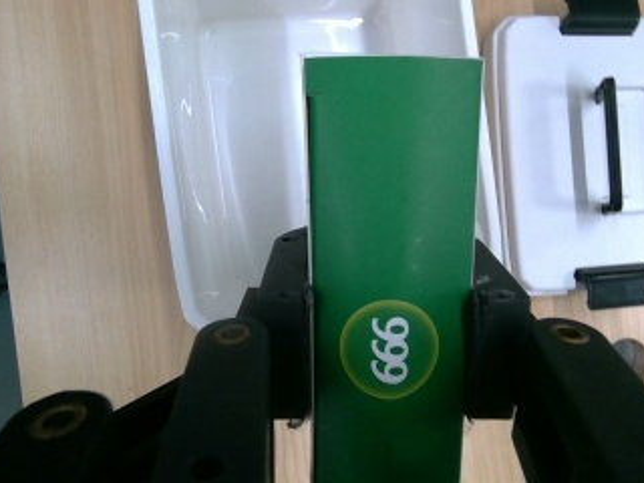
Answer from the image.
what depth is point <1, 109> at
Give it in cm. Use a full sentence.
Relative to the camera, point <1, 109> sits at a depth of 33.8 cm.
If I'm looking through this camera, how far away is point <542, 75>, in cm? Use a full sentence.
Point <542, 75> lies at roughly 35.2 cm from the camera.
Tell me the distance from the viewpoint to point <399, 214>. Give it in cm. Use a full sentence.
The estimated depth of point <399, 214> from the camera is 7.7 cm.
